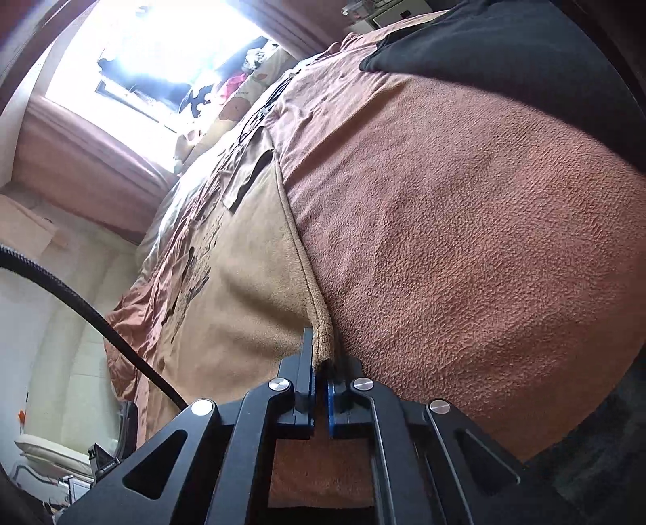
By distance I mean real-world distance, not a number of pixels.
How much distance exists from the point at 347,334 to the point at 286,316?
0.06 metres

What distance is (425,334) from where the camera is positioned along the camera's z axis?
0.366 ft

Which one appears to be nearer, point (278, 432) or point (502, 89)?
point (278, 432)

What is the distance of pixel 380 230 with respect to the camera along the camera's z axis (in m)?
0.16

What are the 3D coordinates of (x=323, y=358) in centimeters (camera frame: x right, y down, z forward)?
(0.2, 3.8, 10.8)

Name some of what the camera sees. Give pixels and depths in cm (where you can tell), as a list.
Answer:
- black cable [99, 321]
- black garment [504, 48]
- blanket [464, 242]: 11.6 cm

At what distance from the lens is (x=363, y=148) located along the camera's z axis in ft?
0.70

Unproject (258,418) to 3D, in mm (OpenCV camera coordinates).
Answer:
(-19, 45, 68)

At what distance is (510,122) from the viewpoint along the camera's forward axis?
0.11 metres

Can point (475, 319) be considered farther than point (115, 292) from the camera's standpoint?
No

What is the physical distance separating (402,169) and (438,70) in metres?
0.13

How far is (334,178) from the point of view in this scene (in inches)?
8.95

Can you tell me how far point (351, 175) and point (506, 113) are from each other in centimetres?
14.2

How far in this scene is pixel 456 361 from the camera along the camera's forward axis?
95 mm

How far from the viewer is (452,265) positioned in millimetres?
116

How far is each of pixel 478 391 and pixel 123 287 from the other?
1.89 m

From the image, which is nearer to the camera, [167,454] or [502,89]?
[167,454]

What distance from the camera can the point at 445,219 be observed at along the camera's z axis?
12.9 centimetres
